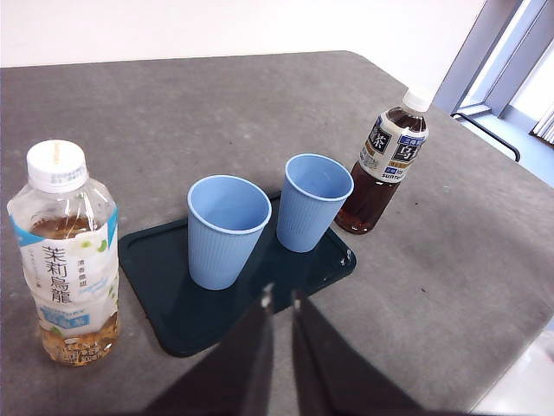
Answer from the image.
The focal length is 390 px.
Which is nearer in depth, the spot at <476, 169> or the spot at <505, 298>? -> spot at <505, 298>
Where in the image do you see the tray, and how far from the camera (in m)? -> <164, 285>, 0.424m
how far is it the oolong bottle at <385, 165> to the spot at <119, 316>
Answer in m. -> 0.334
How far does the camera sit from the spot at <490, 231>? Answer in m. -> 0.666
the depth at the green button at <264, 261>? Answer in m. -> not found
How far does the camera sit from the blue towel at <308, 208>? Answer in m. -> not in frame
